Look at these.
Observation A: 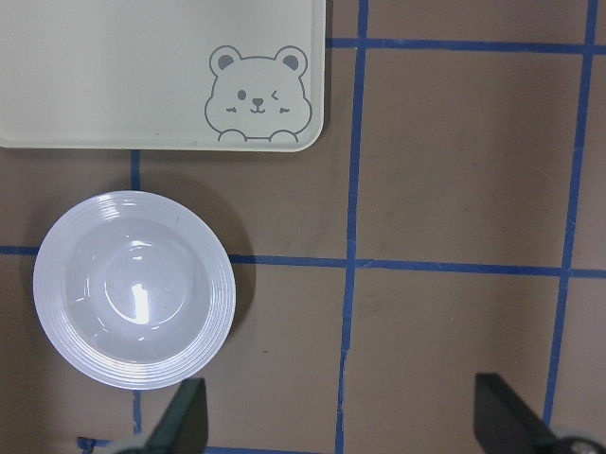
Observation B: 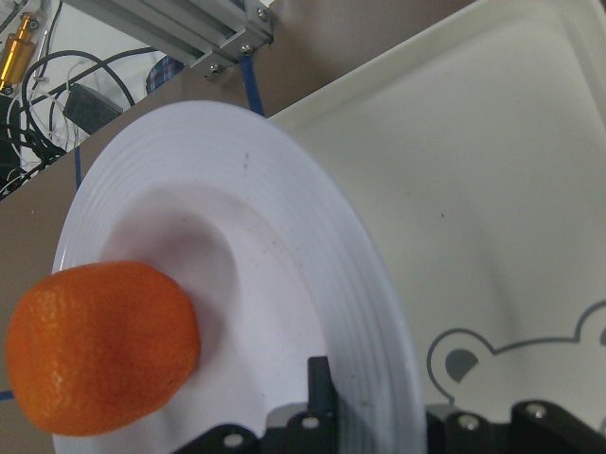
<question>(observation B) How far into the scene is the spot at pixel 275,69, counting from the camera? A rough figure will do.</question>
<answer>31cm</answer>
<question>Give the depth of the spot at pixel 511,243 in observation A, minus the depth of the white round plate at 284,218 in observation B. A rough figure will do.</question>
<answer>35cm</answer>
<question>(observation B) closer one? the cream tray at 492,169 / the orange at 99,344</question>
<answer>the orange</answer>
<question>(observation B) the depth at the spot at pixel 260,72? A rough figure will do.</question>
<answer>32cm</answer>
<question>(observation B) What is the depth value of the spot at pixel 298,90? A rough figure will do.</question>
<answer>30cm</answer>
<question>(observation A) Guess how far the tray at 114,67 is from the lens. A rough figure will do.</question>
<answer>48cm</answer>
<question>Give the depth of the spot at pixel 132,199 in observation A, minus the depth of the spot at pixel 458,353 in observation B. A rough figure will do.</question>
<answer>25cm</answer>
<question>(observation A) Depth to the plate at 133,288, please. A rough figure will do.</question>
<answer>51cm</answer>
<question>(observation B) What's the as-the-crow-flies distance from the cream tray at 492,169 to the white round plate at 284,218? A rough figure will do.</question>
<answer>13cm</answer>
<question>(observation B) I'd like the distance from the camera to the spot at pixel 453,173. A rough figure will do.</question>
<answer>23cm</answer>
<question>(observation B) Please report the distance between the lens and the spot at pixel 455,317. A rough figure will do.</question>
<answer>22cm</answer>
